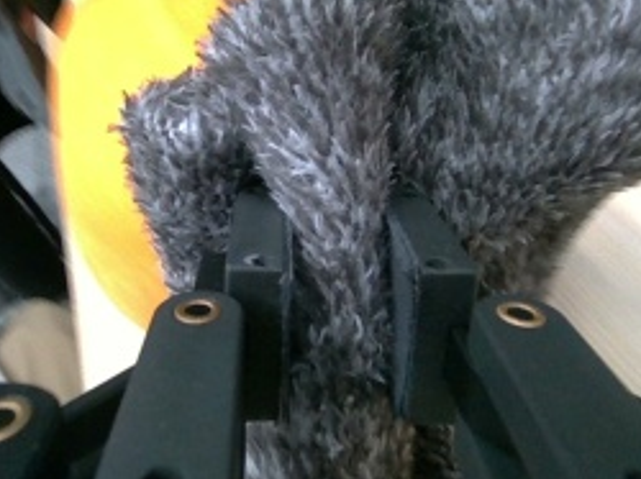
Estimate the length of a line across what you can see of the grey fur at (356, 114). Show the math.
Physical size: about 6.8 cm
Endpoints: (230, 5), (546, 278)
Size in the image = sqrt((546 - 230)^2 + (278 - 5)^2) = 418 px
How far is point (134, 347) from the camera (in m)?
0.22
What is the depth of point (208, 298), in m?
0.07
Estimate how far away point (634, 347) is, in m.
0.14
